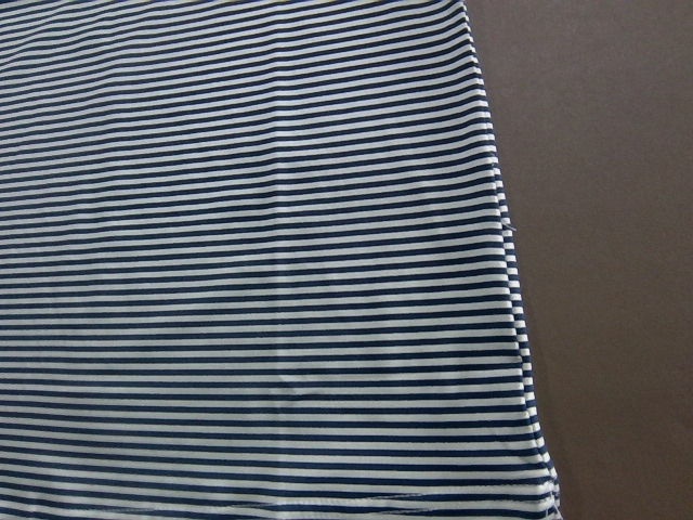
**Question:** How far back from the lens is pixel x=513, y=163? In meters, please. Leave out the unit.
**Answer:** 0.251

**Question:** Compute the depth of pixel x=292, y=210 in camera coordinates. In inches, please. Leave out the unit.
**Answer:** 10.6

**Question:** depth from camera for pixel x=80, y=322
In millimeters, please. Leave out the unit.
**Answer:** 283

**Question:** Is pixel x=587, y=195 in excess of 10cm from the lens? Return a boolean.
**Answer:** true

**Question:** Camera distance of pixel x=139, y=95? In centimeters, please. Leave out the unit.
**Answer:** 30.9

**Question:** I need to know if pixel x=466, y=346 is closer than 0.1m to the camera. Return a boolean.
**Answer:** false

